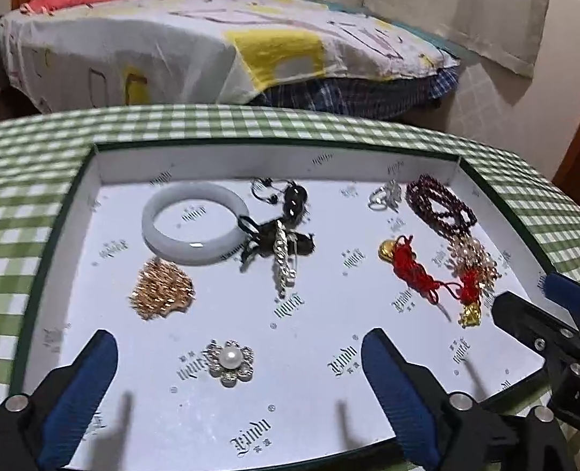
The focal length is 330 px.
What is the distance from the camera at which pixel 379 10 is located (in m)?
1.399

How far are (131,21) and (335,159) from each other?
51.0 centimetres

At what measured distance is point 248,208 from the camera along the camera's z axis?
0.228 m

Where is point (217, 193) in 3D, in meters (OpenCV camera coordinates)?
(-0.049, -0.030, 0.225)

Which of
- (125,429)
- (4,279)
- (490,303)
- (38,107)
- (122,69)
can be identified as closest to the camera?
(125,429)

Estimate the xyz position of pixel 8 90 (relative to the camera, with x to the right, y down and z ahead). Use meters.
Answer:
(-1.758, -0.980, 1.402)

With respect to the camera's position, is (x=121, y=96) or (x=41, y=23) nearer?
(x=121, y=96)

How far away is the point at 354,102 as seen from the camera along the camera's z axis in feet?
2.388

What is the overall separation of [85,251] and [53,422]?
0.142 meters

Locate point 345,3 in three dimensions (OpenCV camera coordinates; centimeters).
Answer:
(34.7, -124.1, 145.2)

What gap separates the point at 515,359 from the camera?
0.172 meters

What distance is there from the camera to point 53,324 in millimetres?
124

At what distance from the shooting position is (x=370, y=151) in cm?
27.0

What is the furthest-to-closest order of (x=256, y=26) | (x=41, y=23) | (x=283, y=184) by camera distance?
(x=41, y=23) → (x=256, y=26) → (x=283, y=184)

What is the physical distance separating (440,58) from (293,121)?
1216 mm

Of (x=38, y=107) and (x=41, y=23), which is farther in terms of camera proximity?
(x=38, y=107)

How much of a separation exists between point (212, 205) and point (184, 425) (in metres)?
0.146

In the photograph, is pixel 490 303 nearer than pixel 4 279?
No

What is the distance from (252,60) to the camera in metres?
0.418

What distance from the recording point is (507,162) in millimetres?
473

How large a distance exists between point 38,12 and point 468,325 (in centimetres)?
206.7

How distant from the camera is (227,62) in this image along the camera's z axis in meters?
0.397

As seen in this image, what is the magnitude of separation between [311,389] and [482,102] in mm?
1743
